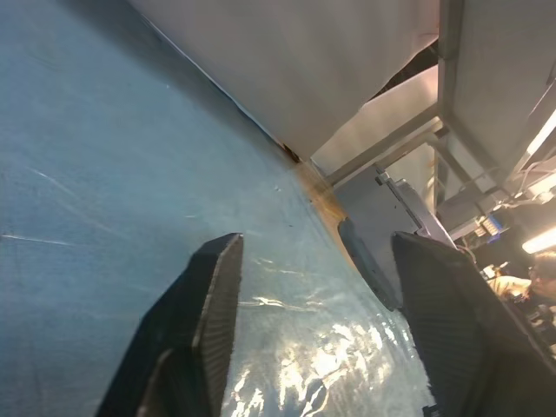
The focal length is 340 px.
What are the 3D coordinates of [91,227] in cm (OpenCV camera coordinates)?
(-10.3, 0.8, 18.2)

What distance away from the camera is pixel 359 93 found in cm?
88.7

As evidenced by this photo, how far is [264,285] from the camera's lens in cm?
30.1

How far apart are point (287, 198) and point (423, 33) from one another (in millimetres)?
597

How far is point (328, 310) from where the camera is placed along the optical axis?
386 millimetres

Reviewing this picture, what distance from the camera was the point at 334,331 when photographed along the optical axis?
35.9cm

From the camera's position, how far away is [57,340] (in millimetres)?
130

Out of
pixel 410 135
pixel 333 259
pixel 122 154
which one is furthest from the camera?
pixel 410 135

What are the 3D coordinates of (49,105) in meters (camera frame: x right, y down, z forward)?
(-0.155, -0.072, 0.223)

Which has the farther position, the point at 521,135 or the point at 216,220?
the point at 521,135

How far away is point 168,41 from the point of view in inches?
21.88

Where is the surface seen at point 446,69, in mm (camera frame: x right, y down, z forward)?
(408, -354, 823)

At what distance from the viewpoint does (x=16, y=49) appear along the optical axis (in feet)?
0.766

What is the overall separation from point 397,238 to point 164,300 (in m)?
0.073

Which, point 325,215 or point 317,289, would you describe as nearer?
point 317,289

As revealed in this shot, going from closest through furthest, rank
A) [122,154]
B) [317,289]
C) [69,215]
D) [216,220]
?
1. [69,215]
2. [122,154]
3. [216,220]
4. [317,289]

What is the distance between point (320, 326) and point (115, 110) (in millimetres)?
277

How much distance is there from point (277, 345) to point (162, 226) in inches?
4.80

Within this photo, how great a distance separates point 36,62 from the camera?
24.2 cm

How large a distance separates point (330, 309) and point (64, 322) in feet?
0.992

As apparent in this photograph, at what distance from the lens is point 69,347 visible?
0.434ft

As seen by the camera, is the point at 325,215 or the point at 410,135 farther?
the point at 410,135

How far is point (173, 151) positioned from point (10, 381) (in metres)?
0.250
